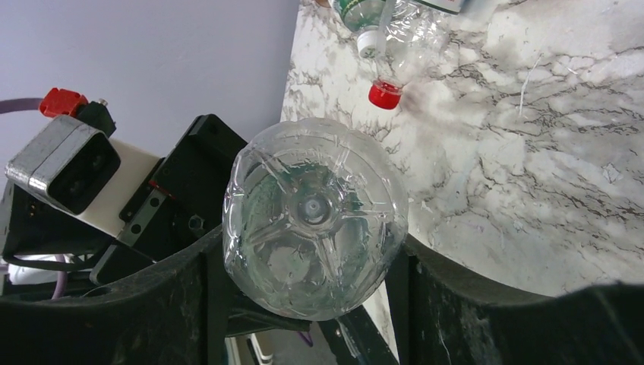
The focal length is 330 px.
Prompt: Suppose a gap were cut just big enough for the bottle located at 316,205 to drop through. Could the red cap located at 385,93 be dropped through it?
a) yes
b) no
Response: a)

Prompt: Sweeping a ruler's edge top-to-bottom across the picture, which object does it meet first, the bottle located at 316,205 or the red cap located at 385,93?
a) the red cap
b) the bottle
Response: a)

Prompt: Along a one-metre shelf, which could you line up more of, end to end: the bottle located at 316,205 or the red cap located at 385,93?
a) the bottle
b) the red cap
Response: b)

